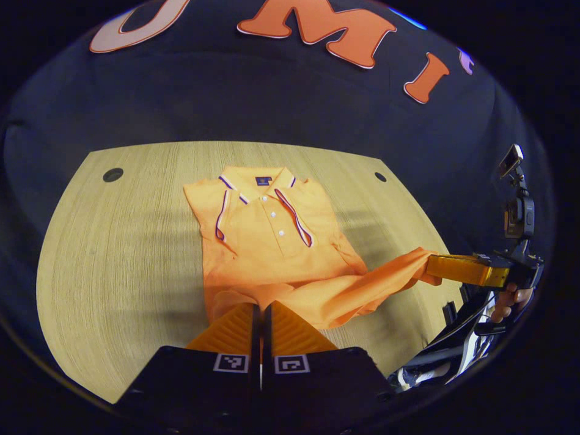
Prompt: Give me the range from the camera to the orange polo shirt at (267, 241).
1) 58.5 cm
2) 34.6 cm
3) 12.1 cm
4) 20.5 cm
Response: 2)

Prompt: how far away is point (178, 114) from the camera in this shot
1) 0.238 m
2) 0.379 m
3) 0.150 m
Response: 2)

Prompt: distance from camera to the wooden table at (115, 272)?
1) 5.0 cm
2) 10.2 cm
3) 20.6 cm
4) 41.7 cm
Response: 3)

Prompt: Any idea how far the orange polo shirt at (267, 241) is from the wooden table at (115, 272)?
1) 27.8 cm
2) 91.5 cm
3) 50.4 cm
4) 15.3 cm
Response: 1)

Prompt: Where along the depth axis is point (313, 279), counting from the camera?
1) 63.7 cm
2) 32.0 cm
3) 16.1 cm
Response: 2)

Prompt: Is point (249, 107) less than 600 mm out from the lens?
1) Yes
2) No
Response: 1)

